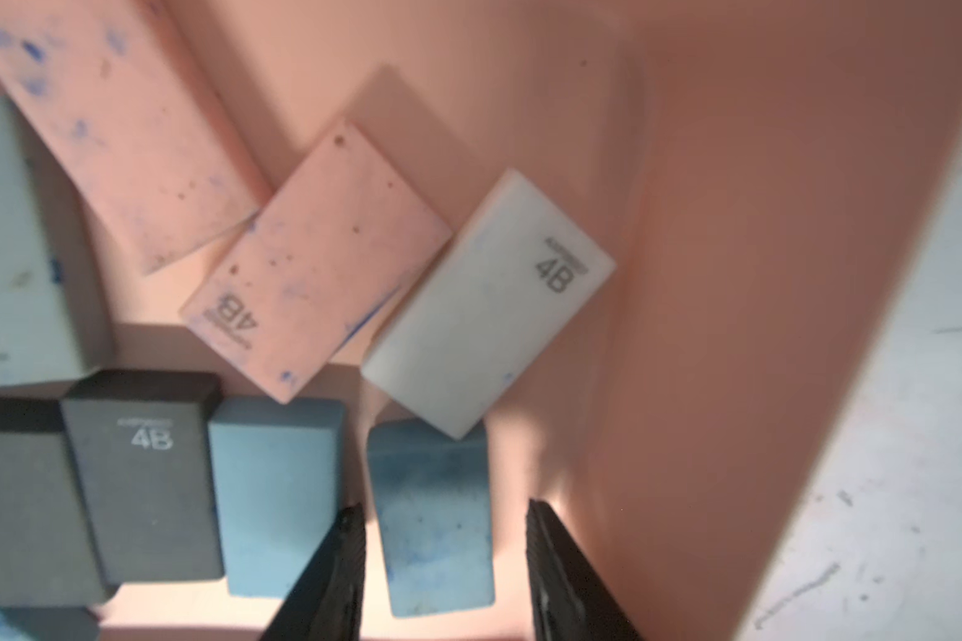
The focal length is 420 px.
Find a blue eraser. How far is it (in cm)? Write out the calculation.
Pixel: (430, 528)
Edge pixels: (377, 519), (491, 513)
Span in the image = √((491 - 377)² + (519 - 513)²) = 114 px
Actual span ≈ 2.4 cm
Depth = focal length × actual span / span in the image = 420 × 2.4 / 114 = 8.8 cm
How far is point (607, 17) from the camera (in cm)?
6.9
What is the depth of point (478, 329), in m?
0.077
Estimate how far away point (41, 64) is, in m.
0.061
